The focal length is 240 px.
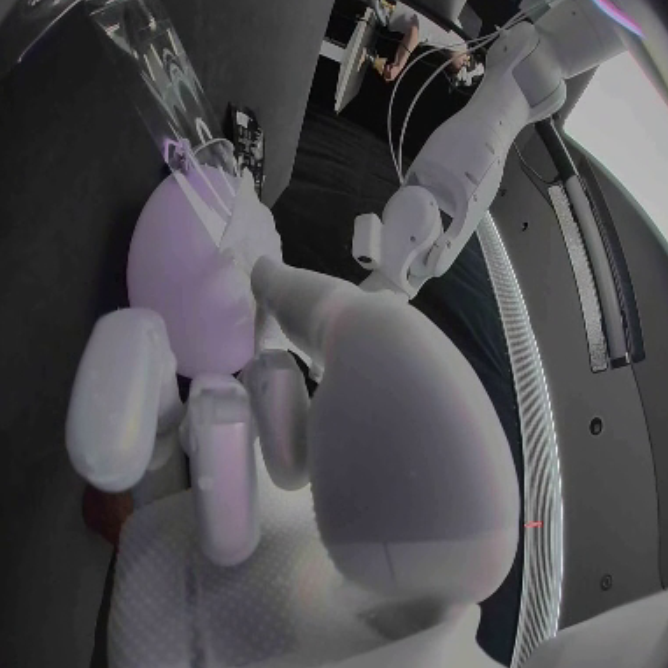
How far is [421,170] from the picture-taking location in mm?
297

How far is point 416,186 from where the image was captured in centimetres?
29.5

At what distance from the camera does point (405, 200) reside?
0.967 ft

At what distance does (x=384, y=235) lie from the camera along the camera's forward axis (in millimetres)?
316
